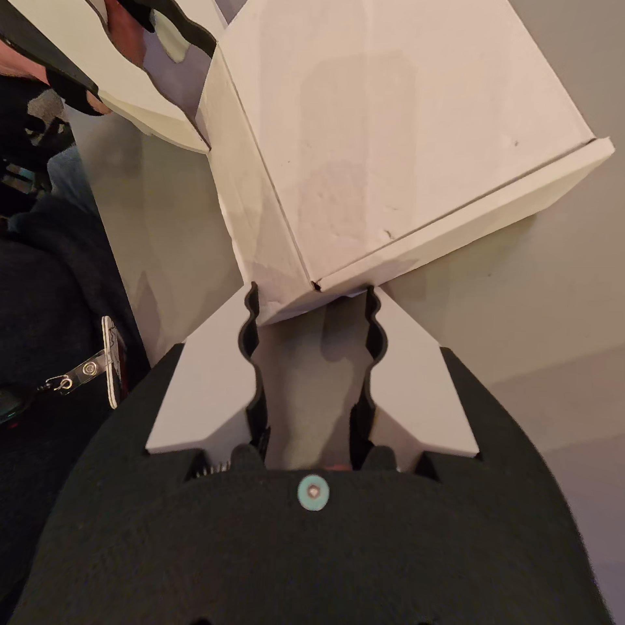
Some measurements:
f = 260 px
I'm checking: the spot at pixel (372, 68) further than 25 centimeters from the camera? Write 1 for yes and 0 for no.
0
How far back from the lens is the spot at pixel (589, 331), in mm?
About 122 millimeters from the camera.
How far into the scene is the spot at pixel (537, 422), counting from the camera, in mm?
Looks like 128 millimeters.
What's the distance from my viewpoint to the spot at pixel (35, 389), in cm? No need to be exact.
The camera is 18 centimeters from the spot at pixel (35, 389).
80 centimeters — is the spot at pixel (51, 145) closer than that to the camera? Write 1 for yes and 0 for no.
0
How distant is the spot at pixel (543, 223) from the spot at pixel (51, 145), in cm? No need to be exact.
The distance is about 205 centimeters.
